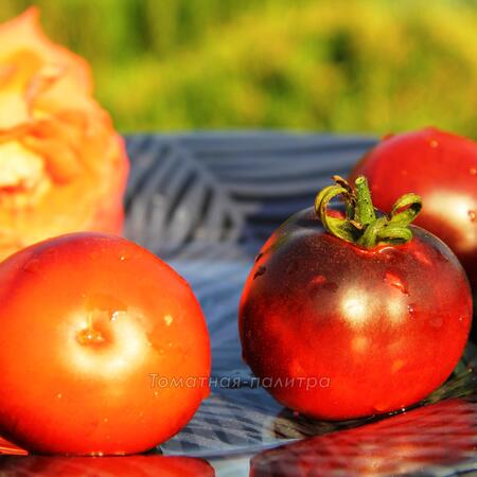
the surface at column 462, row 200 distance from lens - 16 inches
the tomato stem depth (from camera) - 14 inches
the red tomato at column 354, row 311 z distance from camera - 14 inches
